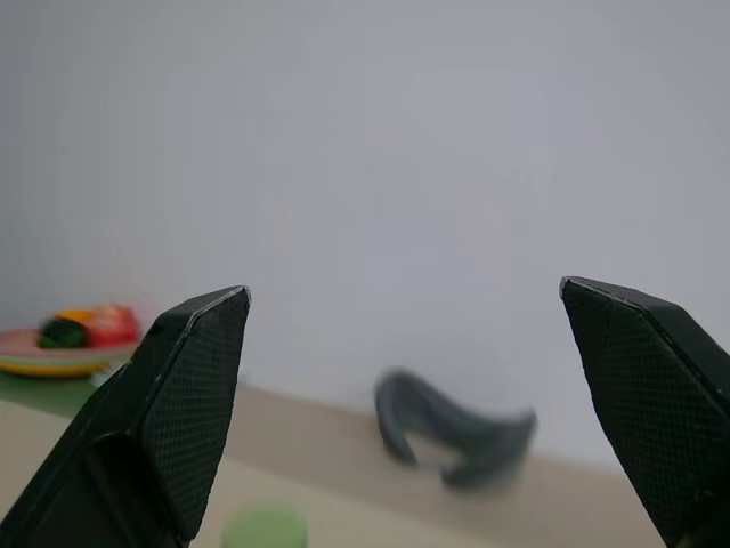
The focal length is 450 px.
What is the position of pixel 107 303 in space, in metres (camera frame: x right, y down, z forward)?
(-0.456, 0.057, 0.807)

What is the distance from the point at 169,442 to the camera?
2.45 inches

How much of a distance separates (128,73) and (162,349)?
89.4cm

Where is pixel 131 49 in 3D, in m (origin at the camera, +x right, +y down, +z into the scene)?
(-0.402, -0.392, 0.786)

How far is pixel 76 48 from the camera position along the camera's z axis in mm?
809

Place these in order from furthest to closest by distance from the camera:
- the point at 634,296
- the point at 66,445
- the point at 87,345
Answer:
the point at 87,345 → the point at 634,296 → the point at 66,445

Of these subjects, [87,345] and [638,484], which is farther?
[87,345]

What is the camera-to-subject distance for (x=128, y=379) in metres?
0.062

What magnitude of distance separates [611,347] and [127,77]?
91.8cm

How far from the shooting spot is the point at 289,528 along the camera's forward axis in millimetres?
186

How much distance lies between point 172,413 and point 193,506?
0.017m

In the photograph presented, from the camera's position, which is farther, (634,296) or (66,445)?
(634,296)

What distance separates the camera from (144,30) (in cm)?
78.1

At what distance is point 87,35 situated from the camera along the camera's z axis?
80.2 centimetres

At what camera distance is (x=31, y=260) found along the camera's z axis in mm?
856

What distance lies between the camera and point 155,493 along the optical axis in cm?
6.1

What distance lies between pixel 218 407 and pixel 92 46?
0.954 meters

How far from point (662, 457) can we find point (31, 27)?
111.8 cm

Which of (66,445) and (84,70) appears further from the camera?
(84,70)

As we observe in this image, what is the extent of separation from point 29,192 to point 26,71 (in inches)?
8.96

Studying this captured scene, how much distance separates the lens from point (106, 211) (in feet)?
2.634

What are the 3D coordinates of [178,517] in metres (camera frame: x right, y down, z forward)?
(-0.026, 0.035, 0.064)

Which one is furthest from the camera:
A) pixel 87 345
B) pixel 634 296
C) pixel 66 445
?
pixel 87 345
